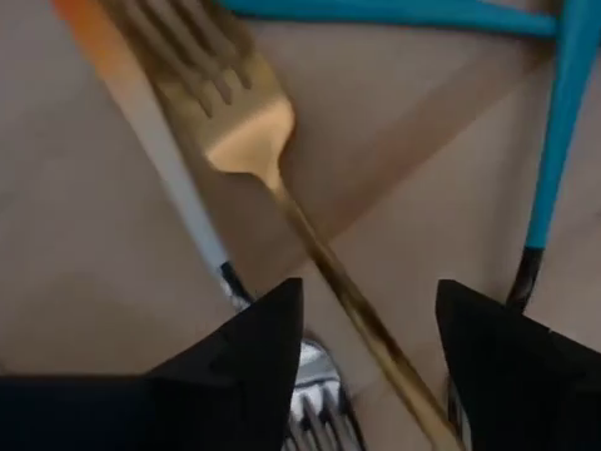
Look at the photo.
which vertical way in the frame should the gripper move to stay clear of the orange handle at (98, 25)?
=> down
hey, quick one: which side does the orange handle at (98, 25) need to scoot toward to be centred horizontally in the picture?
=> right
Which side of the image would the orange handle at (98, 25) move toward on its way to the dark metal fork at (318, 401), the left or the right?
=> right
